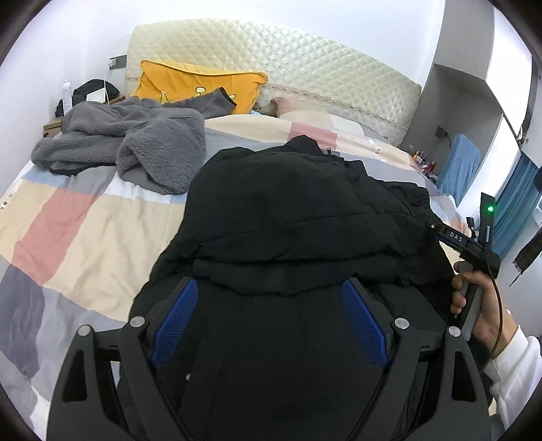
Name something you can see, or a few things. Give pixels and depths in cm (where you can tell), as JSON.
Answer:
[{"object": "checked bed cover", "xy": [67, 216]}, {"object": "black padded jacket", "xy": [298, 216], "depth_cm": 22.9}]

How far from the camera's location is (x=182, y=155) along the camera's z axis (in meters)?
0.39

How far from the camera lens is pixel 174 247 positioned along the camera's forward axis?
0.726 ft

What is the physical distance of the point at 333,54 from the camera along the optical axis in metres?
0.77

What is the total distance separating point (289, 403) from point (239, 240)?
171mm

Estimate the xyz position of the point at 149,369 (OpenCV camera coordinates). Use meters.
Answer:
(-0.038, 0.047, 0.047)

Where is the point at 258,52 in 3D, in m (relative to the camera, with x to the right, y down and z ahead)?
(-0.046, -0.832, 0.764)

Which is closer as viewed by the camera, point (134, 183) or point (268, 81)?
point (134, 183)

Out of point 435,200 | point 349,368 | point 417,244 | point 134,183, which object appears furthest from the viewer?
point 435,200

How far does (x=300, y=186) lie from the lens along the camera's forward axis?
23.3cm

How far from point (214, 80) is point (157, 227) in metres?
0.78

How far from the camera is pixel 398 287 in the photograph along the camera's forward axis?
0.760ft

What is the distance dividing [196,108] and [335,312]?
2.557ft

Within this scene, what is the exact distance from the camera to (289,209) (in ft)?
0.75

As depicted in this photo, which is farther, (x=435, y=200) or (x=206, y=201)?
(x=435, y=200)

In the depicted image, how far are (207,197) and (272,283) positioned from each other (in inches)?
4.89

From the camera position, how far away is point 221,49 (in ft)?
2.40

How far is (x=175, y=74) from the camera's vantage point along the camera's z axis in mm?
701
